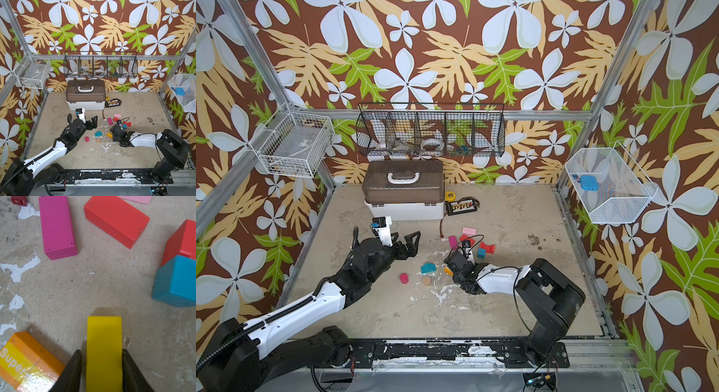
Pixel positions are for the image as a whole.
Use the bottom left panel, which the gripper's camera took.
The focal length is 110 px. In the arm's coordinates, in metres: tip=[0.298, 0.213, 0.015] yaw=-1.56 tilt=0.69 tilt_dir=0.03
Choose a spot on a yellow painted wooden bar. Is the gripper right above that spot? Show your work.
Yellow painted wooden bar: at (104, 331)
Going straight down, the gripper lands at: (99, 356)
Offset right in the image ~ 0.004 m
Offset up in the image ~ 0.020 m
Image right, in the arm's axes = (cos(yaw), sin(yaw)) = (cos(-1.56), sin(-1.56)) = (0.011, -1.000)
Image up, in the arm's axes = (-sin(yaw), cos(yaw)) = (1.000, 0.011)
Move = offset right * image right + offset up * image up = 0.004 * (0.011, -1.000) + 0.020 * (1.000, 0.011) = (0.020, -0.004) m
New position = tip + move = (0.298, 0.213) + (0.020, -0.004) = (0.318, 0.209) m
Distance to move = sqrt(0.020**2 + (-0.004)**2) = 0.02040 m
Lined up (within 0.02 m)? 0.02040 >= 0.02, so no
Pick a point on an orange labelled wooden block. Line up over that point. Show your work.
Orange labelled wooden block: at (25, 358)
Going straight down, the gripper lands at: (99, 356)
Offset right in the image ~ -0.057 m
Offset up in the image ~ 0.002 m
Image right, in the arm's axes = (cos(yaw), sin(yaw)) = (cos(-1.56), sin(-1.56)) = (0.011, -1.000)
Image up, in the arm's axes = (-sin(yaw), cos(yaw)) = (1.000, 0.011)
Move = offset right * image right + offset up * image up = -0.057 * (0.011, -1.000) + 0.002 * (1.000, 0.011) = (0.001, 0.057) m
New position = tip + move = (0.298, 0.213) + (0.001, 0.057) = (0.299, 0.270) m
Distance to move = sqrt(0.001**2 + 0.057**2) = 0.057 m
Already lined up (within 0.02 m)? 0.057 >= 0.02, so no
